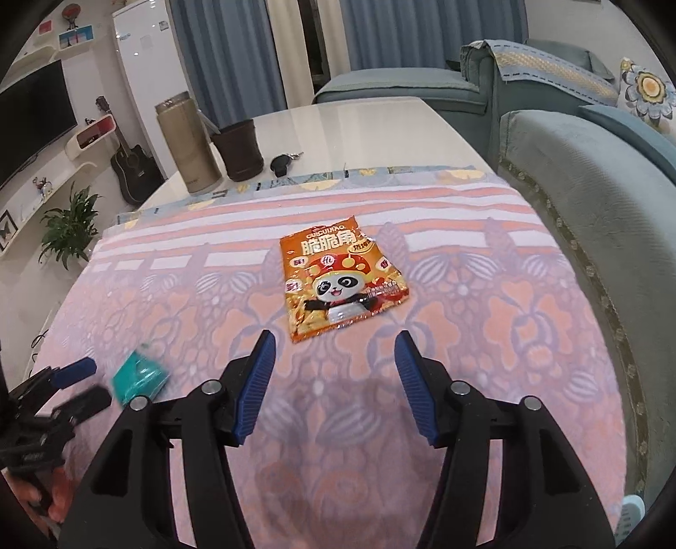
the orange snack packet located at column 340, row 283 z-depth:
19 cm
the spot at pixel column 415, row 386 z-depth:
9 cm
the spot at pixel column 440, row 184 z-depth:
28 cm
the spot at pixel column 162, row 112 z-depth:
29 cm
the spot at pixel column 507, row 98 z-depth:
61 cm
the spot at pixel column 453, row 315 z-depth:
16 cm
